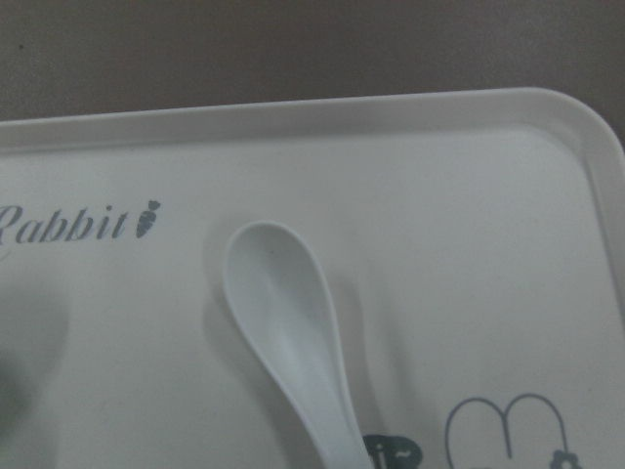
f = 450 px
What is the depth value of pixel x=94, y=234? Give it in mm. 192 mm
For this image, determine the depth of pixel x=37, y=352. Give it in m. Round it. 0.18 m
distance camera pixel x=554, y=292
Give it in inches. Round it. 7 in
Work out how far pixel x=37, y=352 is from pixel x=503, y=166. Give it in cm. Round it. 20 cm
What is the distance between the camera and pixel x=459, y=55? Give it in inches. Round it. 8 in
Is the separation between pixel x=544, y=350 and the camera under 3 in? no
